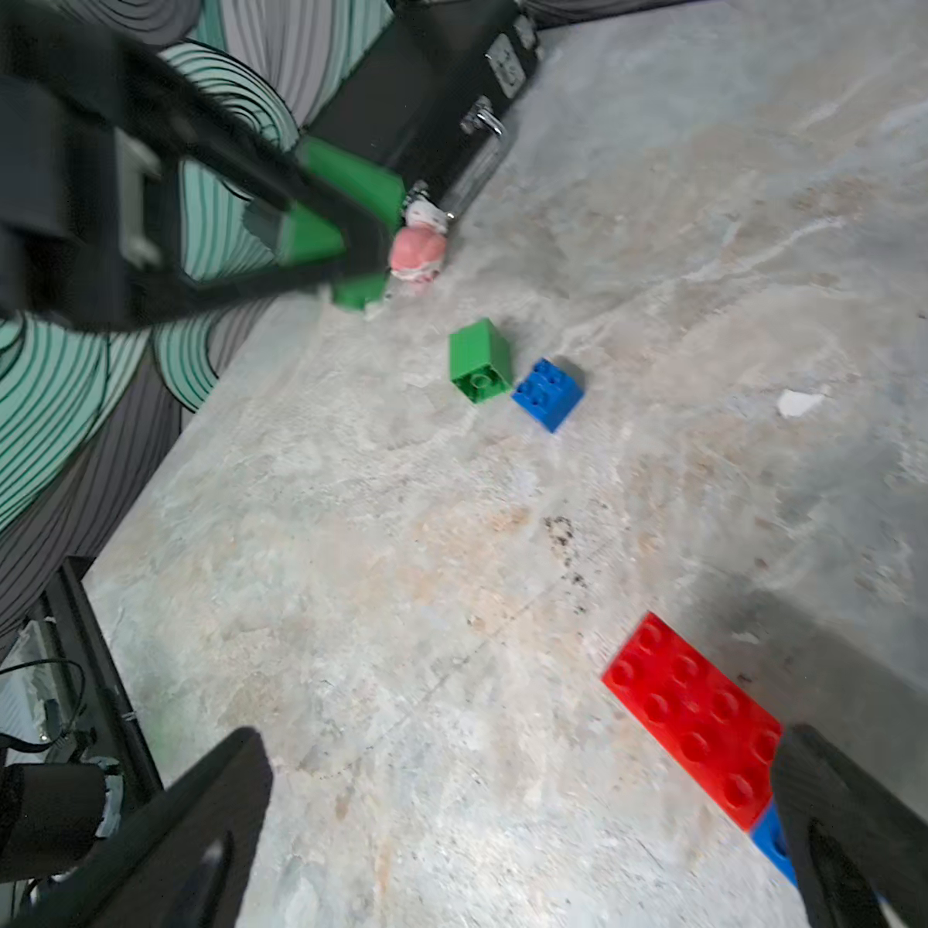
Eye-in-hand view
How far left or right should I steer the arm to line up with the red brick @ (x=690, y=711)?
Right by 63 millimetres.

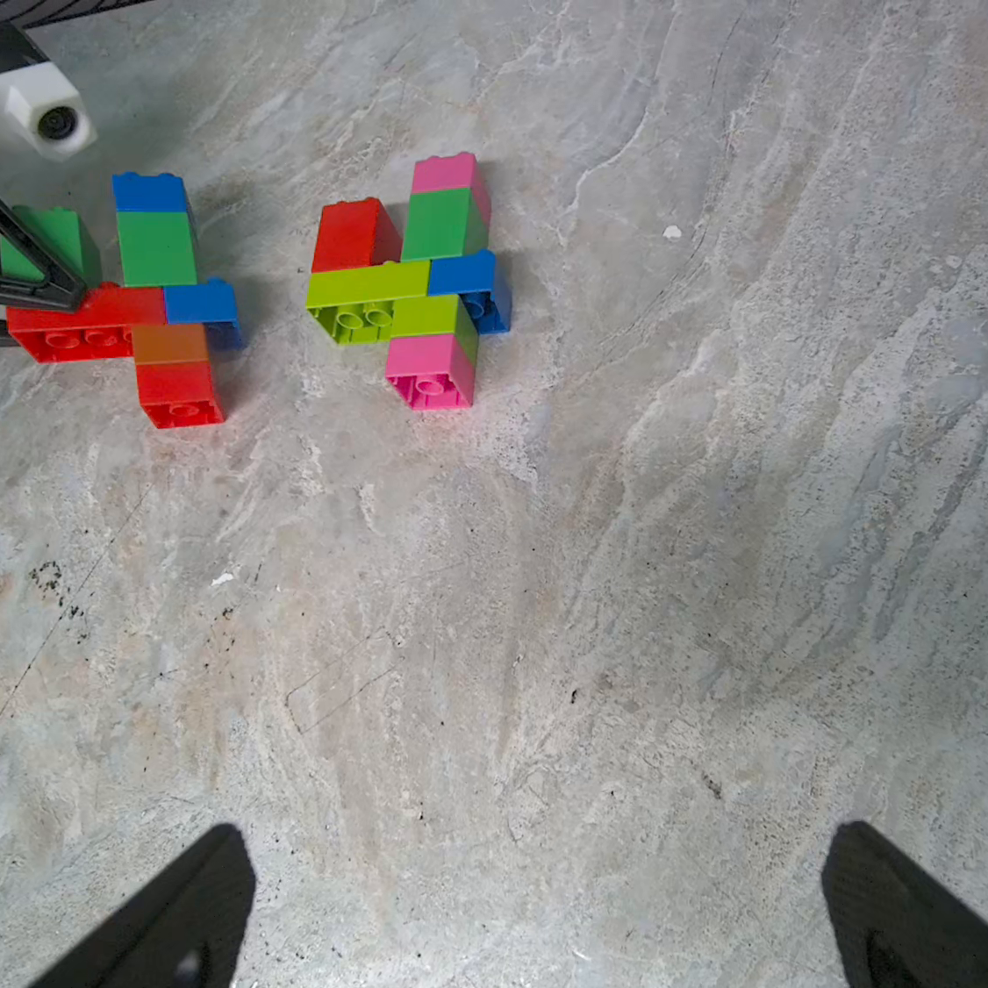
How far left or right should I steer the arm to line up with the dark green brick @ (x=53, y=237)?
Left by 234 millimetres.

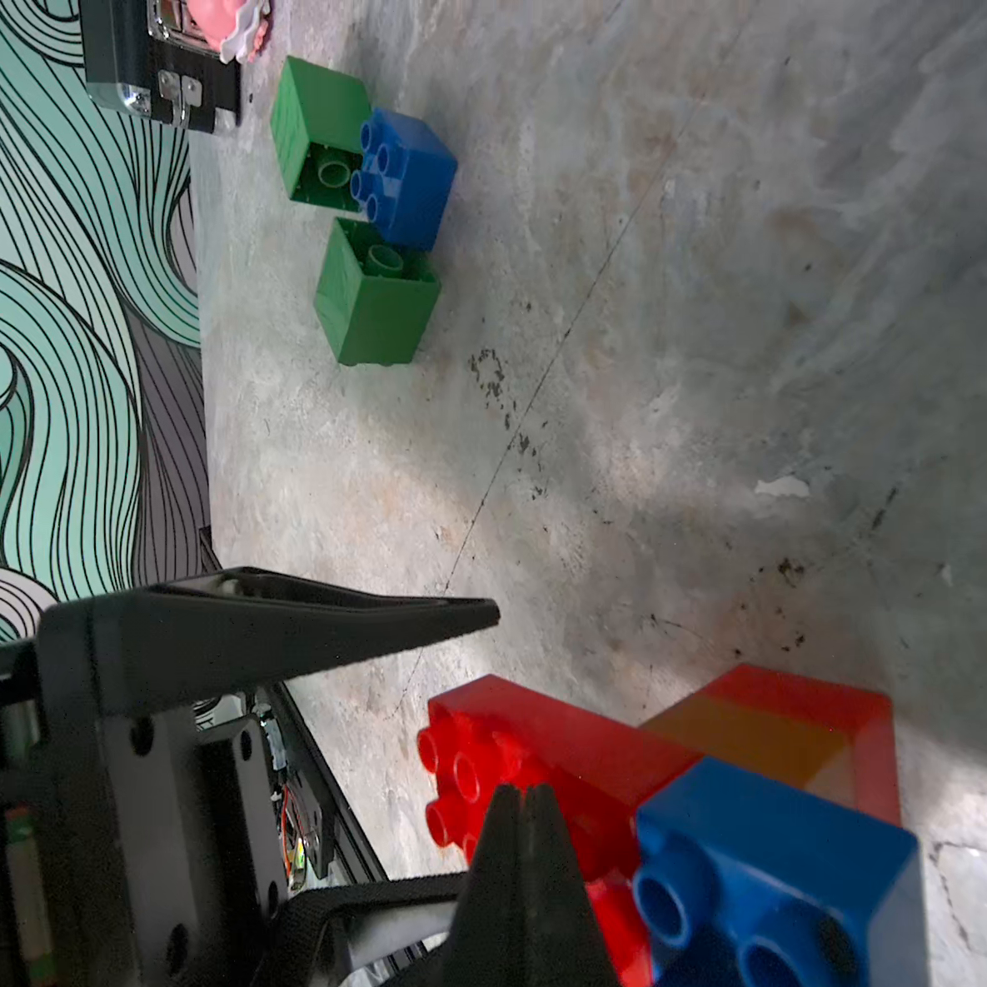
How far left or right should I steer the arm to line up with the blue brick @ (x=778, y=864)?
Right by 32 millimetres.

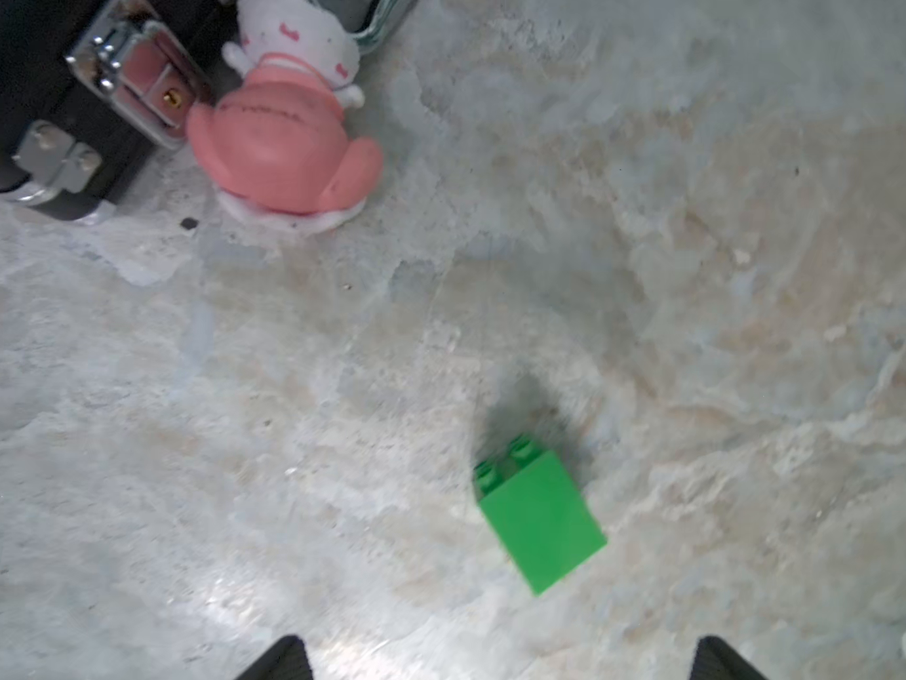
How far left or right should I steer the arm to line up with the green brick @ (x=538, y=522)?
Right by 13 millimetres.

